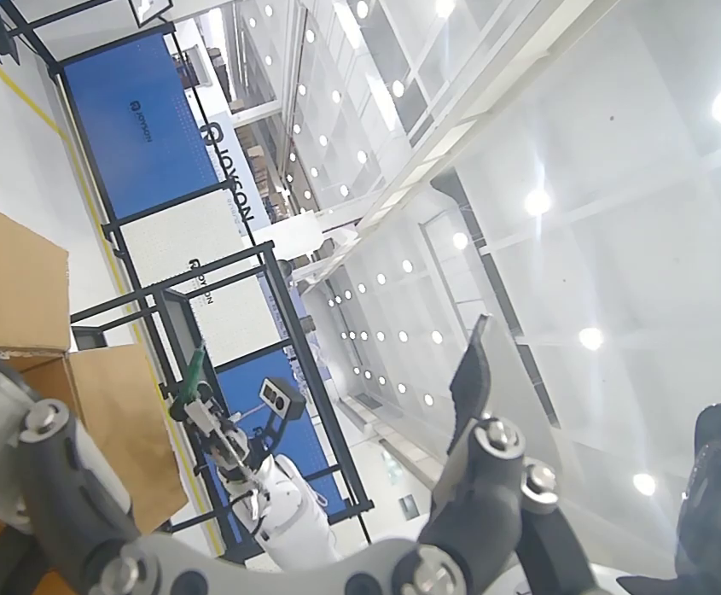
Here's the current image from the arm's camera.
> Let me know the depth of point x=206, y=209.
3.17 m
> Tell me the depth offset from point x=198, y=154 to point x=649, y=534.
2.25 m
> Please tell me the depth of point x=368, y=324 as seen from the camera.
6.67 m
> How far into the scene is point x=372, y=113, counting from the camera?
5.86 m
